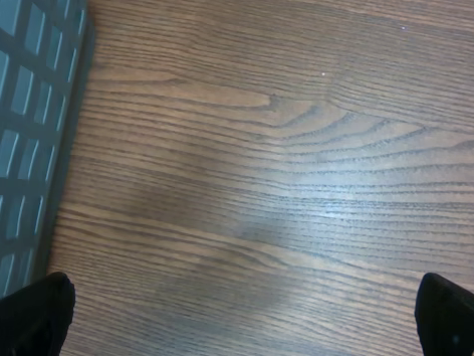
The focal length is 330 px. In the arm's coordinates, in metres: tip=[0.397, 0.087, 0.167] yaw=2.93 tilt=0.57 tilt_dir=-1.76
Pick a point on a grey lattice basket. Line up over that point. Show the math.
Grey lattice basket: at (5, 43)
Going straight down, the gripper lands at: (242, 242)
Error right in the picture: about -0.119 m
Error up in the picture: about 0.106 m
Picture right, in the arm's axes = (cos(yaw), sin(yaw)) = (cos(2.93), sin(2.93)) = (-0.978, 0.210)
Picture up, in the arm's axes = (-sin(yaw), cos(yaw)) = (-0.210, -0.978)
Move = error right * picture right + error up * picture up = -0.119 * (-0.978, 0.210) + 0.106 * (-0.210, -0.978) = (0.094, -0.129) m
Target = tip + move = (0.397, 0.087) + (0.094, -0.129) = (0.491, -0.042) m
Length of the move = sqrt(0.094^2 + (-0.129)^2) = 0.160 m
Already lined up (within 0.02 m)? 0.160 >= 0.02, so no
